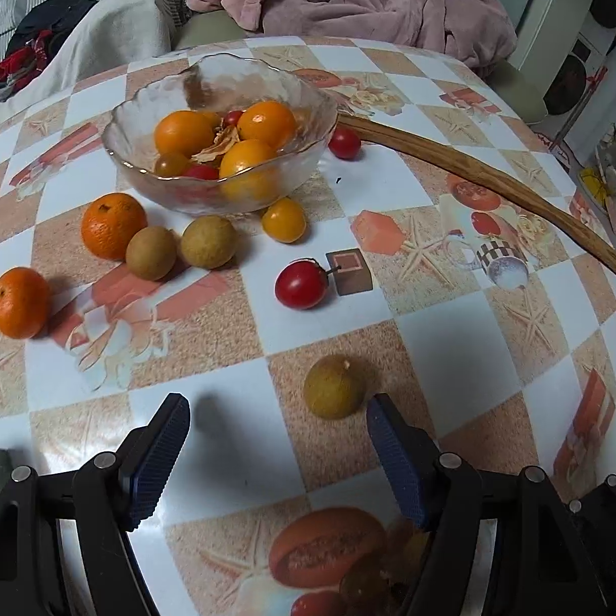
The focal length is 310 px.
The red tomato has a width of two centimetres.
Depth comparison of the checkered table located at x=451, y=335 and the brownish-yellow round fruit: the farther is the checkered table.
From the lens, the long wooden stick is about eighteen centimetres away.
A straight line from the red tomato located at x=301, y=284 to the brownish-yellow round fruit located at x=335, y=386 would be five centimetres long.
